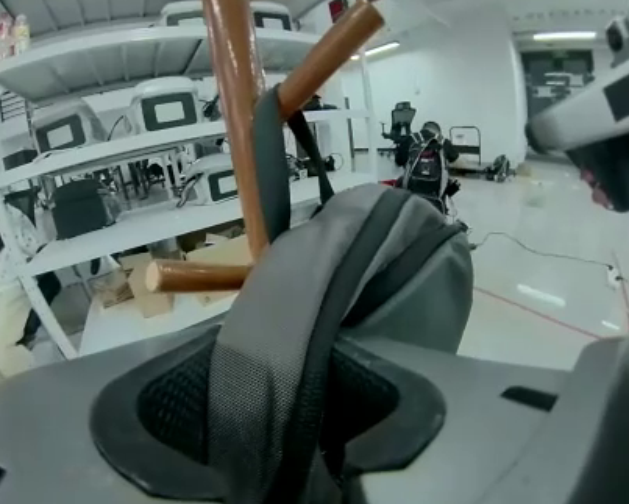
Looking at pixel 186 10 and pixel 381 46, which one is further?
pixel 381 46

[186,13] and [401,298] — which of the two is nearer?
[401,298]

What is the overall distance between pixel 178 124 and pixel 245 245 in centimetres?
63.2

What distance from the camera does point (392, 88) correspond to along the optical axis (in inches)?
170.53

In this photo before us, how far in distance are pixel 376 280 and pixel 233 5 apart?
179 mm

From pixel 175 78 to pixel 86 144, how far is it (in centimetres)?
47.8

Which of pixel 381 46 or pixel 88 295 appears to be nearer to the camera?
pixel 88 295

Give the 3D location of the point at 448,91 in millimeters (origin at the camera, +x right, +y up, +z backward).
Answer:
(2661, 2838, -3653)

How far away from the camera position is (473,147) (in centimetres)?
331.0

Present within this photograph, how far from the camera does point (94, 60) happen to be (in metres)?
0.488

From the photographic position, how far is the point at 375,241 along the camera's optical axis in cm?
12.2

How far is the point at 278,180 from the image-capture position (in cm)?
12.0

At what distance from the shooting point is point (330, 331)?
0.349ft

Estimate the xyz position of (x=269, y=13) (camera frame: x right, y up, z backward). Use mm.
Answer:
(-165, 1200, -818)

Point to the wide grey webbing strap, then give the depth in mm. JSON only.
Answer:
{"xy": [286, 364], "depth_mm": 98}

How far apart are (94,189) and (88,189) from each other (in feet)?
0.095

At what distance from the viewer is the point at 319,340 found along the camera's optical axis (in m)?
0.104

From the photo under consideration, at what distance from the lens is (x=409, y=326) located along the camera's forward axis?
0.134 m
